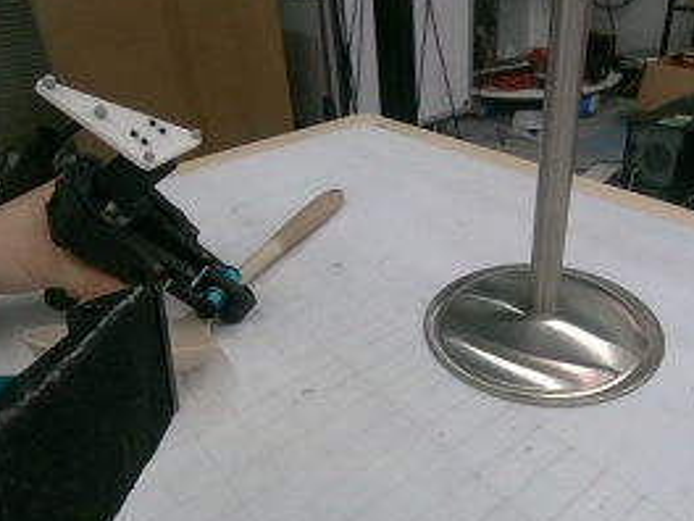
Operator: how far away is the spot at column 387, row 35 from the camera in this shot
In inches, please.
Robot: approximately 59.0 inches
Operator: Camera-to-spot at column 88, row 488 range? In inches, please.
Robot: approximately 2.7 inches
Operator: Checking: how far is the spot at column 327, row 211 from my camera right now? In inches, please.
Robot: approximately 20.8 inches
Operator: I'd like the distance from the camera to the spot at column 463, row 235. In inches, please.
Robot: approximately 18.9 inches
